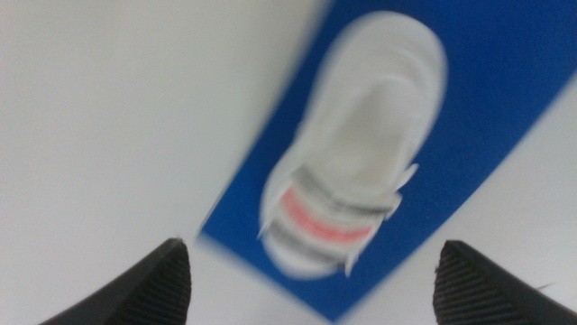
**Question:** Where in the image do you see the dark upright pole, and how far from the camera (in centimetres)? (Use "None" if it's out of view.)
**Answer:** None

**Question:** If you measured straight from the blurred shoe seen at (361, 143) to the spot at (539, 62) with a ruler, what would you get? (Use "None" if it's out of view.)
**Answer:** That's roughly 7.7cm.

